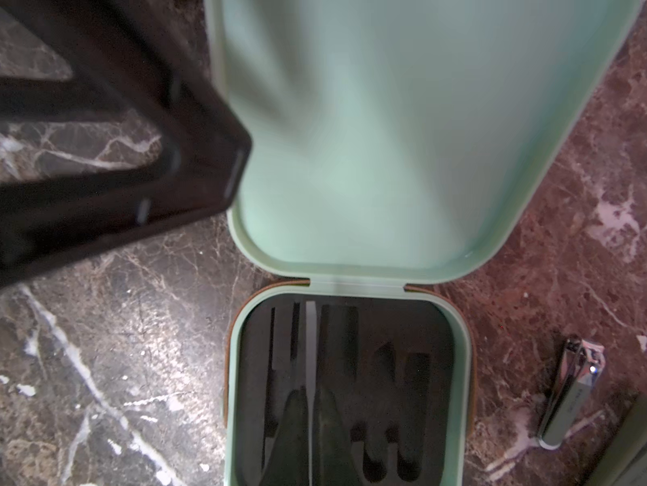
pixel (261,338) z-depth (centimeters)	12.0
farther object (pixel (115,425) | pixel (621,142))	pixel (621,142)
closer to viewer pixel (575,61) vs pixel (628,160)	pixel (575,61)
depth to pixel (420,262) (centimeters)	11.9
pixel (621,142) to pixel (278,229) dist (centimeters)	18.6
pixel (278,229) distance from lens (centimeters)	10.6
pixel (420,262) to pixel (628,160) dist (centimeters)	13.3
